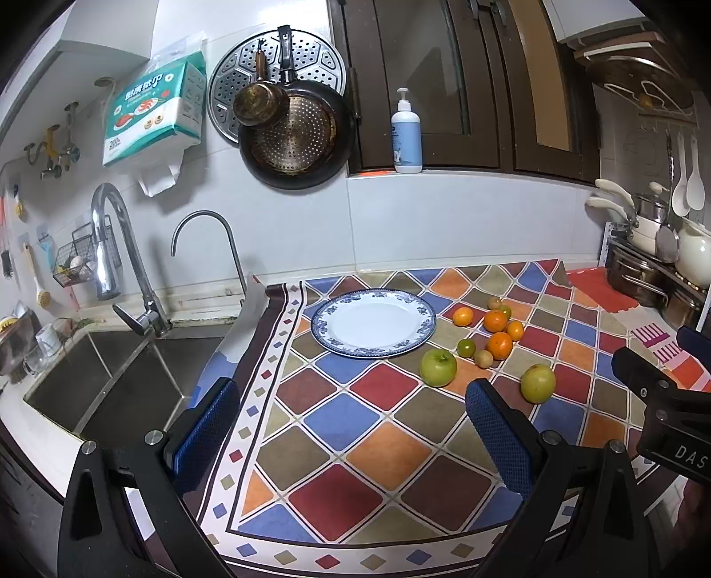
the point at column 390, row 430 z-depth	28.4 cm
camera range to the point at column 252, row 392	35.5 cm
the point at column 497, row 259 depth	57.2 cm
3D distance between the point at column 497, row 259 and the point at column 529, row 275	9.0 cm
distance camera to the point at column 432, row 353	33.2 cm
depth of the point at column 245, row 329	48.4 cm
real distance the point at column 390, row 430 to the point at column 432, row 353	11.0 cm
the point at column 529, row 275 compared to the point at column 270, row 341, nearer	the point at column 270, row 341
